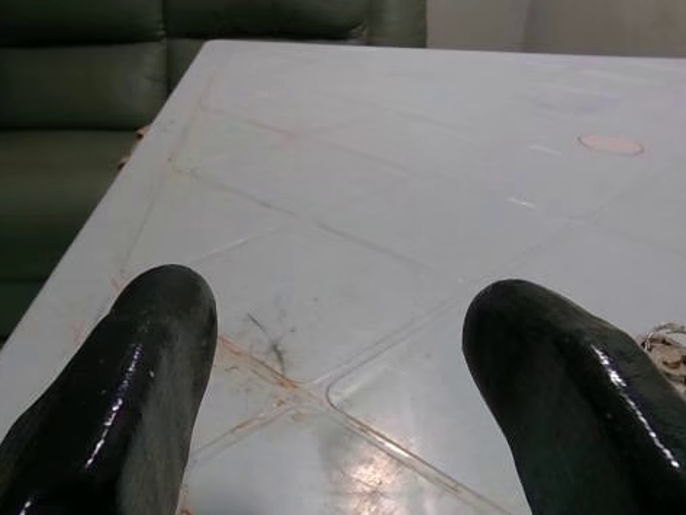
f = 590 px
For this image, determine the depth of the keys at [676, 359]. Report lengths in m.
~0.252 metres
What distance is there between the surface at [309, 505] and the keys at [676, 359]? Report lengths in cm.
~16.5 centimetres
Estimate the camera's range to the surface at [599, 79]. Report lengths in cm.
~78.4 centimetres
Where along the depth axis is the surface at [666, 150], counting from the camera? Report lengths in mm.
~500 millimetres
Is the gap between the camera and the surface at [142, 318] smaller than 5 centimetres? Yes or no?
no
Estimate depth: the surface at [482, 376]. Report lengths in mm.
~103 millimetres
